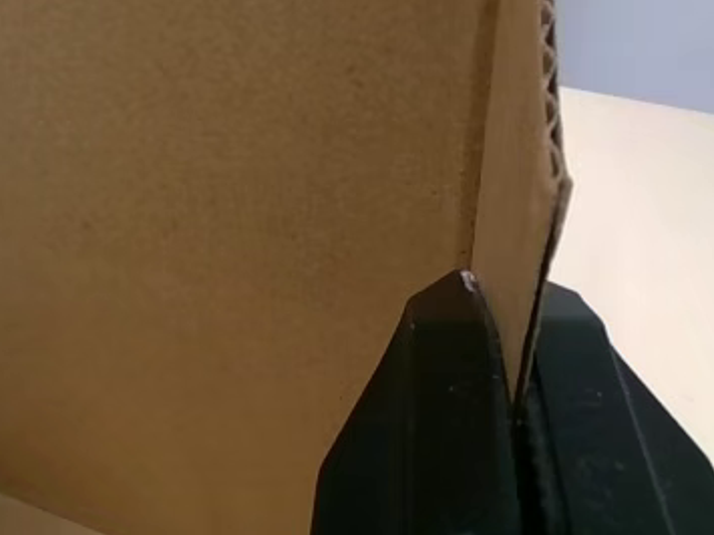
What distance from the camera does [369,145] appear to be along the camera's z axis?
0.363 ft

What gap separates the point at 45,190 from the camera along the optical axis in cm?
14.5

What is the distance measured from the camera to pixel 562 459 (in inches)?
2.46

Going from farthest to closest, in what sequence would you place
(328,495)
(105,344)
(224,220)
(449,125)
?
(105,344), (224,220), (449,125), (328,495)

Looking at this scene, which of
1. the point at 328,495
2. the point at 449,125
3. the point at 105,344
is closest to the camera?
the point at 328,495

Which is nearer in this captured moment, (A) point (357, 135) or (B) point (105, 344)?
(A) point (357, 135)

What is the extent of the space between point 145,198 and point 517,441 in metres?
0.088

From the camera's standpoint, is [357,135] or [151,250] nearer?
[357,135]

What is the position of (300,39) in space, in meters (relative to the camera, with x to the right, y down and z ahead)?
(-0.008, -0.031, 0.106)

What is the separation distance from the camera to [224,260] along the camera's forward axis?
5.38 inches

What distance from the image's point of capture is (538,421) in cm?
6.6

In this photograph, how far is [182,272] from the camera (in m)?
0.143

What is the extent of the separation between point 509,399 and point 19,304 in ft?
0.438

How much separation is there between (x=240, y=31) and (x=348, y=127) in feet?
0.065

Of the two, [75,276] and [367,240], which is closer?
[367,240]

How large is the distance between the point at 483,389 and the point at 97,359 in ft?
0.408

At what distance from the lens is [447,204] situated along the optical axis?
0.364 feet

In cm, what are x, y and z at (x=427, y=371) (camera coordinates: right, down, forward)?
(0.6, 0.9, 7.0)

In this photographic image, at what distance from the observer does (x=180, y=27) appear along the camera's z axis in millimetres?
112

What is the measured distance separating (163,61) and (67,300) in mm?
66

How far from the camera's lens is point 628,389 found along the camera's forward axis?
0.068 m

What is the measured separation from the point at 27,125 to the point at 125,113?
22mm

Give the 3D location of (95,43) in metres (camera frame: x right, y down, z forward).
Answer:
(-0.039, -0.034, 0.120)
